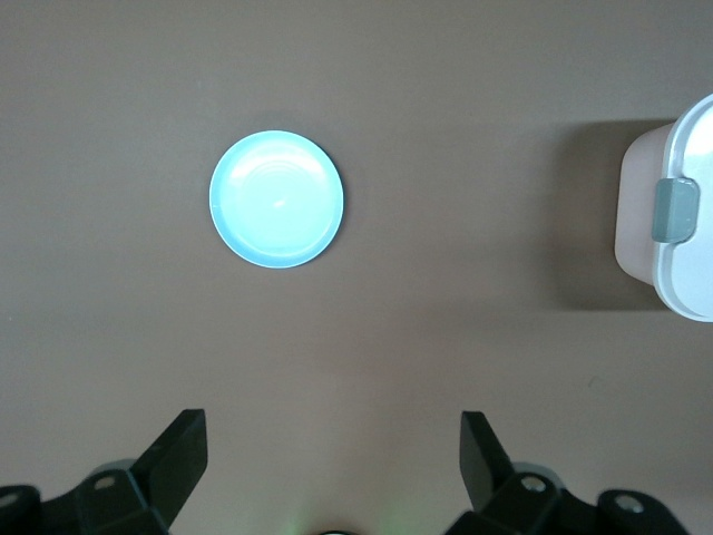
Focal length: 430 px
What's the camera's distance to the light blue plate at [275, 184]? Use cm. 59.8 centimeters
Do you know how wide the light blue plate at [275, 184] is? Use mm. 184 millimeters
